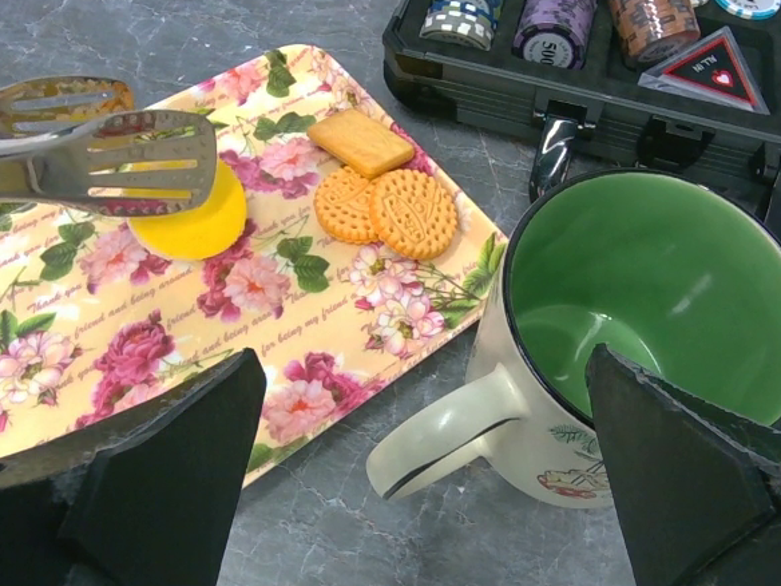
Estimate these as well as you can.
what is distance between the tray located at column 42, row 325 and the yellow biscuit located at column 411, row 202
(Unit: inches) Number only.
7.4

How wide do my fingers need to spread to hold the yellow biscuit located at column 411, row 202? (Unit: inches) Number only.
1.8

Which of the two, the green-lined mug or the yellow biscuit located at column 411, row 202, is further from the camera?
yellow biscuit

